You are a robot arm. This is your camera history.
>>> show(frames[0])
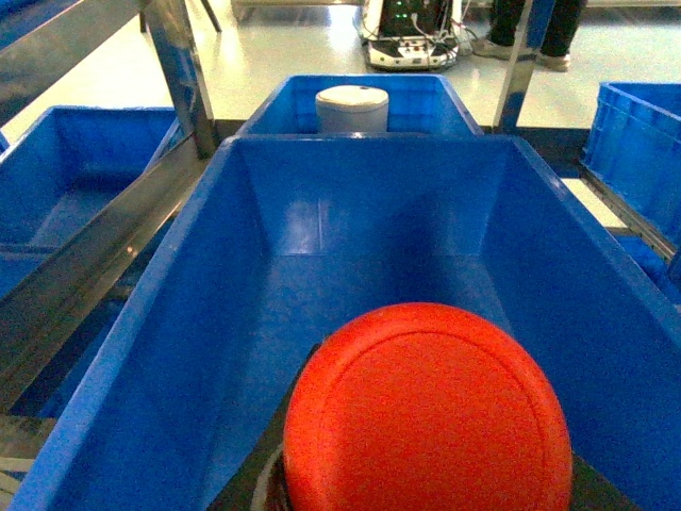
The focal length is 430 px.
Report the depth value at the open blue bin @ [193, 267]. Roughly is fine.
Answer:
35 centimeters.
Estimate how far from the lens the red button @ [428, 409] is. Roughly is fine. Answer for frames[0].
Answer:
6 centimeters.
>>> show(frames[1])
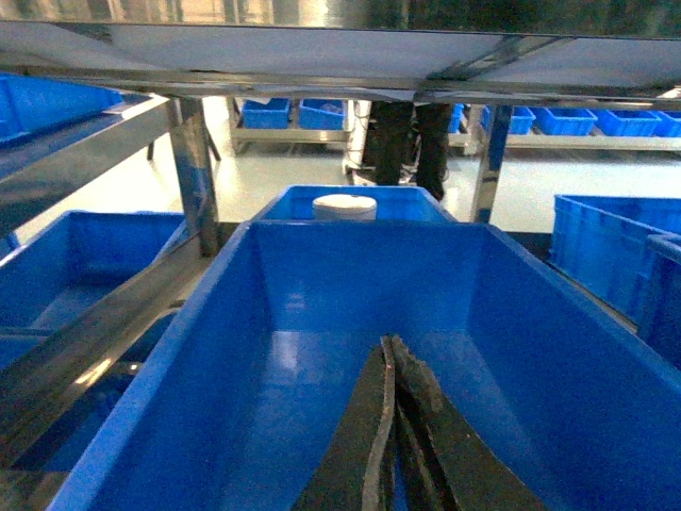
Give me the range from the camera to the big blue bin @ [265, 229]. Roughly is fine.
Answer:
60 centimeters.
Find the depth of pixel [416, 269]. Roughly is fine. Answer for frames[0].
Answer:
58 centimeters.
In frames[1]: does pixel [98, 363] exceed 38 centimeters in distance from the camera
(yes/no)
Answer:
Yes.
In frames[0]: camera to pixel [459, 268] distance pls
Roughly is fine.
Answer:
58 centimeters.
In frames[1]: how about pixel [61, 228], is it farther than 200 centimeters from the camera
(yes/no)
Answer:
No.
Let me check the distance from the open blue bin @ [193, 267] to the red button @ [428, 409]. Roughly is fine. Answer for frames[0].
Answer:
32 centimeters.
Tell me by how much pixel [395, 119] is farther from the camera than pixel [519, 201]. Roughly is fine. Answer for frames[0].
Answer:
46 centimeters.
